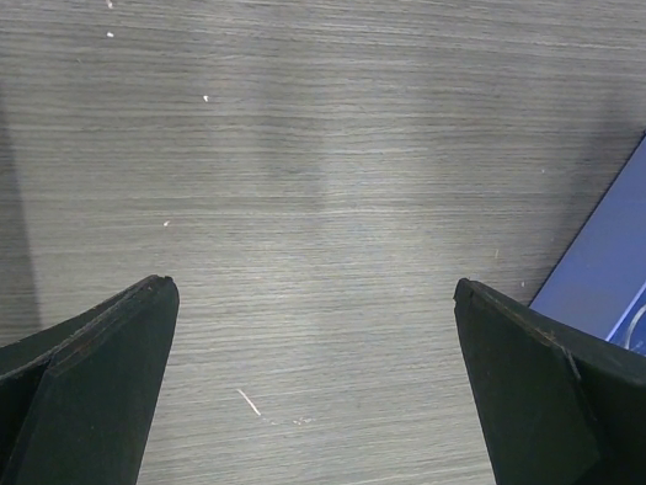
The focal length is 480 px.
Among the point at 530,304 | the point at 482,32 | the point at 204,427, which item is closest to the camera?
the point at 482,32

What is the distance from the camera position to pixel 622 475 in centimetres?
7.0

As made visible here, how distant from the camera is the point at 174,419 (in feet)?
0.990

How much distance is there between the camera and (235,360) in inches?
11.86

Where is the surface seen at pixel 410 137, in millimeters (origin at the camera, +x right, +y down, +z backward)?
(53, -64, -291)

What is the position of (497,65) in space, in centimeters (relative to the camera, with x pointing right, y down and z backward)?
(10.7, -10.9, -29.2)

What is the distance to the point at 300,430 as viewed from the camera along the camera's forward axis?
324 mm

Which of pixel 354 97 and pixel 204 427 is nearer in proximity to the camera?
pixel 354 97

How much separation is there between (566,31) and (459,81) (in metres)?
0.079

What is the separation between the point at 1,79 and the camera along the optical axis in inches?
9.33

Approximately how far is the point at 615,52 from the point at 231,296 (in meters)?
0.291

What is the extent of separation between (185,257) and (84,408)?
192mm

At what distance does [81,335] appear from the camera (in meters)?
0.095

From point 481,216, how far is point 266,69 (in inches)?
6.45

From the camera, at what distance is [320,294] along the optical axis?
11.93 inches

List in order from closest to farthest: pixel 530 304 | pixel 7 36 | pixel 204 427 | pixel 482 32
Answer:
pixel 7 36 → pixel 482 32 → pixel 204 427 → pixel 530 304

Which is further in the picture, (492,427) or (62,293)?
(62,293)

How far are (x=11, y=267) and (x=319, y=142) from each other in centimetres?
18.2

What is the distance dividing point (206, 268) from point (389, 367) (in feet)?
0.456

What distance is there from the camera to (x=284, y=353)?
308 mm

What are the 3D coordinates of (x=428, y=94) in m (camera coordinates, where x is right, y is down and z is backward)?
(0.063, -0.089, -0.287)

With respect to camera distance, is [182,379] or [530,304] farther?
[530,304]

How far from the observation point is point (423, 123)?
0.952 ft
